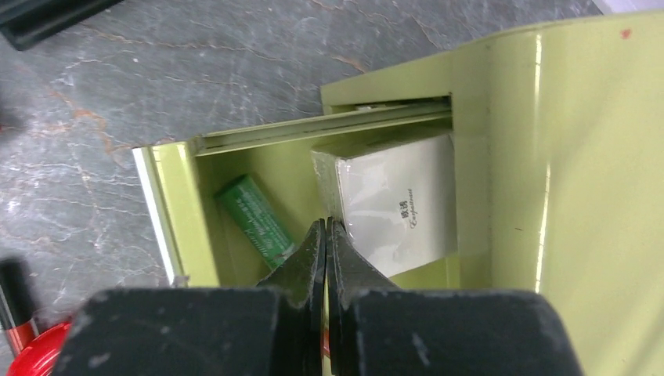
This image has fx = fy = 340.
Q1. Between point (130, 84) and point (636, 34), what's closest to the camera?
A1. Should be point (636, 34).

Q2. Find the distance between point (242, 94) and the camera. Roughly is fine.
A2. 23 centimetres.

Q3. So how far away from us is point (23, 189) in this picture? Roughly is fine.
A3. Point (23, 189) sits about 20 centimetres away.

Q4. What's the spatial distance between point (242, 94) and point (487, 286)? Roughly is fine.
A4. It's about 19 centimetres.

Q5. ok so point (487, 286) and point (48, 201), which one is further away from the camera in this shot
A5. The farther one is point (48, 201).

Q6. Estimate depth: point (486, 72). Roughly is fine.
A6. Approximately 10 centimetres.

